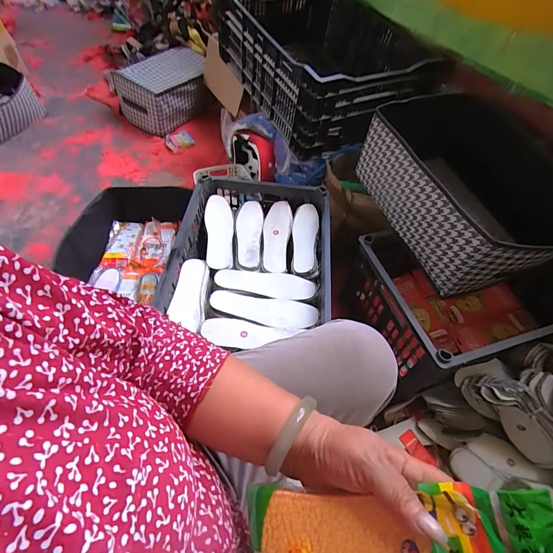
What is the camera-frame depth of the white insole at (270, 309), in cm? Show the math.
Opposite edges: (209, 302), (318, 319)
Real size across the line of sight ~ 23.4 cm
Size in the image = sqrt((318 - 209)**2 + (319 - 302)**2) = 110 px
Focal length ~ 340 px
Depth = focal length * real size / size in the image = 340 * 23.4 / 110 = 72.3 cm
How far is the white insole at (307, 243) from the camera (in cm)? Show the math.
Opposite edges: (307, 203), (303, 275)
Real size across the line of sight ~ 17.9 cm
Size in the image = sqrt((307 - 303)**2 + (275 - 203)**2) = 72 px
Depth = focal length * real size / size in the image = 340 * 17.9 / 72 = 84.5 cm
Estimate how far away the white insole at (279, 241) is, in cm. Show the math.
Opposite edges: (281, 201), (272, 272)
Real size across the line of sight ~ 18.3 cm
Size in the image = sqrt((281 - 272)**2 + (272 - 201)**2) = 72 px
Depth = focal length * real size / size in the image = 340 * 18.3 / 72 = 86.4 cm
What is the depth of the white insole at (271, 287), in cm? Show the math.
Opposite edges: (214, 280), (316, 289)
Real size across the line of sight ~ 23.2 cm
Size in the image = sqrt((316 - 214)**2 + (289 - 280)**2) = 102 px
Depth = focal length * real size / size in the image = 340 * 23.2 / 102 = 77.3 cm
